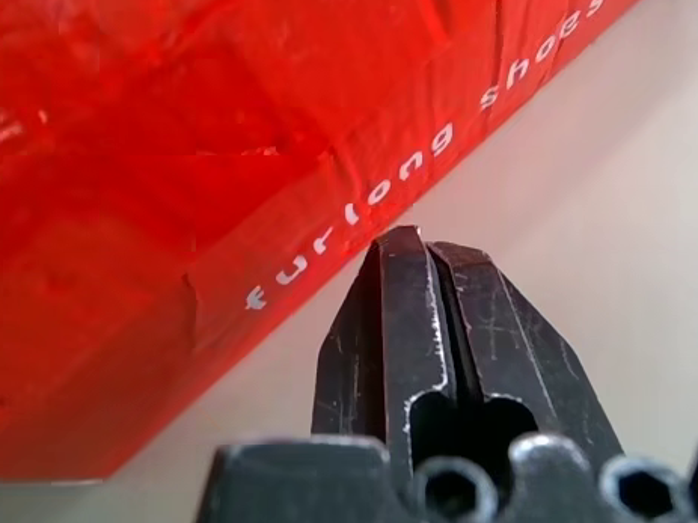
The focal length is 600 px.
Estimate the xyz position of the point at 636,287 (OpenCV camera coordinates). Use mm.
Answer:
(69, 6, 139)

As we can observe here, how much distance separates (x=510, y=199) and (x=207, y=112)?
9.4 cm

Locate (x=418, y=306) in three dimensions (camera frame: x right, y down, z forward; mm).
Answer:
(9, 5, 73)

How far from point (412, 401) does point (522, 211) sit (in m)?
0.100

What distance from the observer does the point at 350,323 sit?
0.245 feet

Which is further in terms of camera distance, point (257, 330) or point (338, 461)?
point (257, 330)

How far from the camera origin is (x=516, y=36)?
0.121 meters

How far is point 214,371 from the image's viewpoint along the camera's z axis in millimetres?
143

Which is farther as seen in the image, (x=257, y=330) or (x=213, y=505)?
(x=257, y=330)

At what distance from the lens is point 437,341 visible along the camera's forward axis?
0.068 metres

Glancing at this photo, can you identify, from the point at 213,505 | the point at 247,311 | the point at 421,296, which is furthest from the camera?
the point at 247,311

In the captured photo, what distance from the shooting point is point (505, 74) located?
5.21 inches

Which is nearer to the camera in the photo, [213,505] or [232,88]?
[213,505]

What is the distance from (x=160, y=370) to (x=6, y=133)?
0.050 meters

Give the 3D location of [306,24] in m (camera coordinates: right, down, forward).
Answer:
(-0.006, -0.033, 0.082)

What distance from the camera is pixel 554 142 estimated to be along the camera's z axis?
0.512 ft

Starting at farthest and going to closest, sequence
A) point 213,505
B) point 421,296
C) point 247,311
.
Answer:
point 247,311, point 421,296, point 213,505

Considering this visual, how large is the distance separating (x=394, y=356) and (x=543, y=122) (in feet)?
0.377

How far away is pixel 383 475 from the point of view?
0.053 meters

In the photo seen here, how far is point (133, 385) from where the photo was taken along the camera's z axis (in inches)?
4.28

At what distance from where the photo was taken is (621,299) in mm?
139

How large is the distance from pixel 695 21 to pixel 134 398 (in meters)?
0.175
